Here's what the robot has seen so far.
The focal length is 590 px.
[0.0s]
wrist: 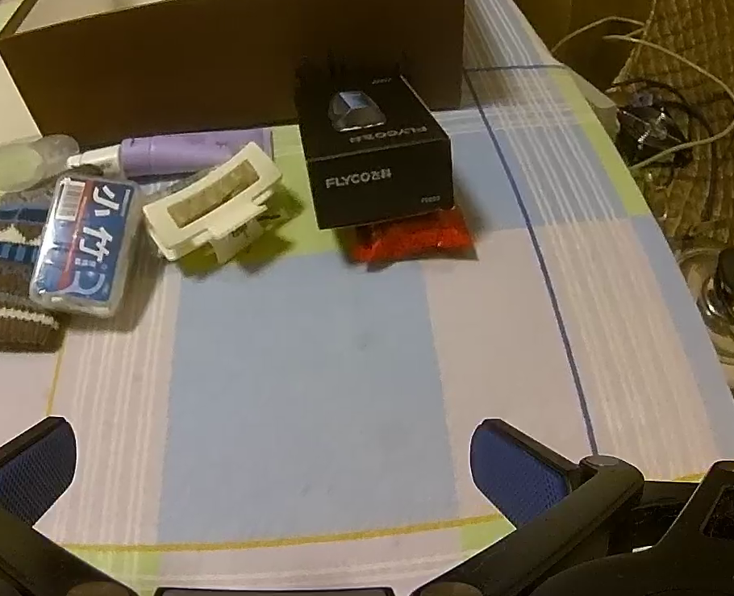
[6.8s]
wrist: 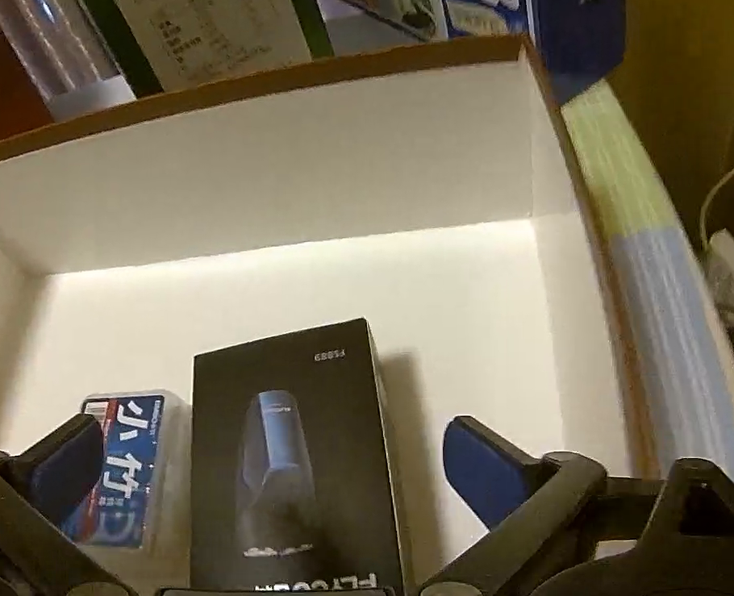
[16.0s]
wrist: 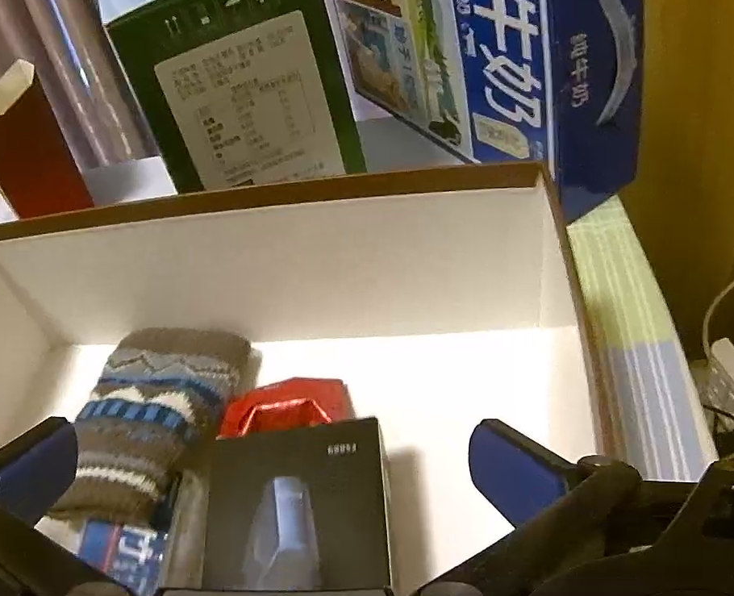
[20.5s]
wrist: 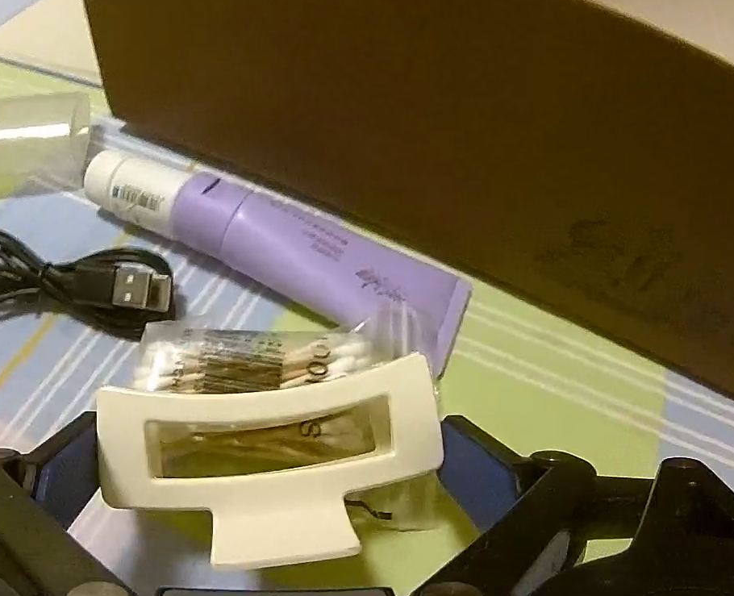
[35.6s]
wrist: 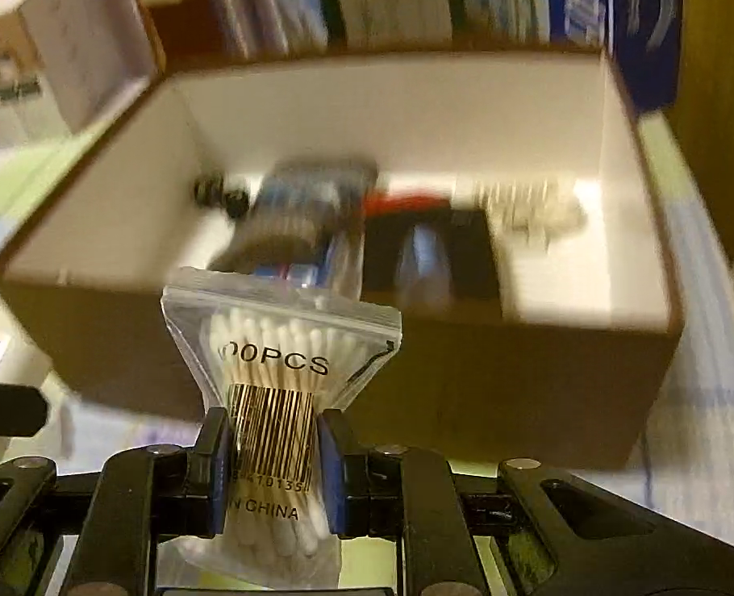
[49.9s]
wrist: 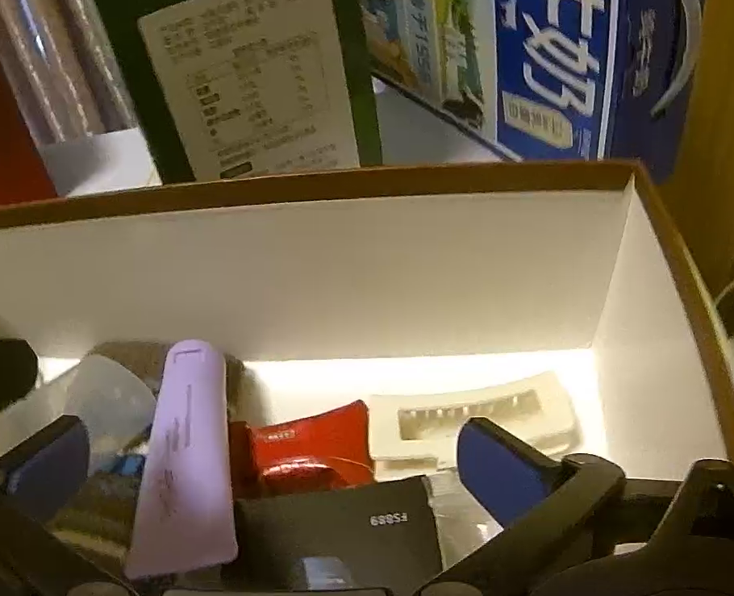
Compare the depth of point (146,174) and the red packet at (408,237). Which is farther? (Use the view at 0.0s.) Point (146,174).
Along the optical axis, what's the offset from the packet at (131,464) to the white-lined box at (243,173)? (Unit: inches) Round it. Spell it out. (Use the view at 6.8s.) Two inches.
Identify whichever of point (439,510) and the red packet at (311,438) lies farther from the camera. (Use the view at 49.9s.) The red packet at (311,438).
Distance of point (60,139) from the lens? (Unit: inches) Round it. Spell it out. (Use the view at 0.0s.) Seventeen inches.
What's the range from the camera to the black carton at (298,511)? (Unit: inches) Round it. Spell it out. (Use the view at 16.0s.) Ten inches.
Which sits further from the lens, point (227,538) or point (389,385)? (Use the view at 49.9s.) Point (389,385).
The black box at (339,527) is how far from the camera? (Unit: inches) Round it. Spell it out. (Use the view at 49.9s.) Eight inches.
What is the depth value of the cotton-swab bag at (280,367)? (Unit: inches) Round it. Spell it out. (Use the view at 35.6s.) Five inches.
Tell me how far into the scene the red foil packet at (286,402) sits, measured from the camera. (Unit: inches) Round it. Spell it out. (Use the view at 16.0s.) Twelve inches.
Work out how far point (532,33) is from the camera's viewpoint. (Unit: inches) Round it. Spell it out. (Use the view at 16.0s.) Twelve inches.
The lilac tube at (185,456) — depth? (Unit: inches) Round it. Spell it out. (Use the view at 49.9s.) Nine inches.
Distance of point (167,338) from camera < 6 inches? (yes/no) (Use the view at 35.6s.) No.
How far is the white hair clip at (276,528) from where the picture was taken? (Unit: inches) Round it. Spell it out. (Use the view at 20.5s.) Five inches.
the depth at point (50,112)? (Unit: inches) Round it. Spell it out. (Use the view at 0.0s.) Sixteen inches.
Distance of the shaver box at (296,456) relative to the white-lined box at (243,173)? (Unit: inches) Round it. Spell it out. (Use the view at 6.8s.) Six inches.
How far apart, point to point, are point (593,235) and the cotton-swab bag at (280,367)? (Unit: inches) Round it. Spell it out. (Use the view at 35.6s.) Thirteen inches.
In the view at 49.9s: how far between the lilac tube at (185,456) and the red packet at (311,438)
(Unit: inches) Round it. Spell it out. Two inches.
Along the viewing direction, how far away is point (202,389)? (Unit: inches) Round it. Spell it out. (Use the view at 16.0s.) Thirteen inches.
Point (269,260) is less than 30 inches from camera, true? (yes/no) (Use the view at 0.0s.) Yes.
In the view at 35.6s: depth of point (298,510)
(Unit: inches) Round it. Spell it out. Five inches.
